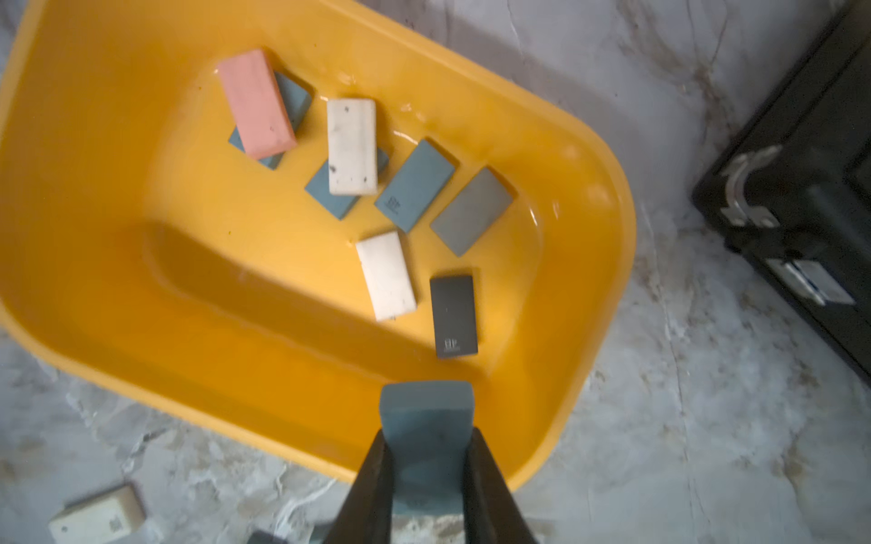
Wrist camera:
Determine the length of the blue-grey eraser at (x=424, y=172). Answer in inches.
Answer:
around 1.7 inches
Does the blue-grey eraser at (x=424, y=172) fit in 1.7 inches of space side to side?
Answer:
Yep
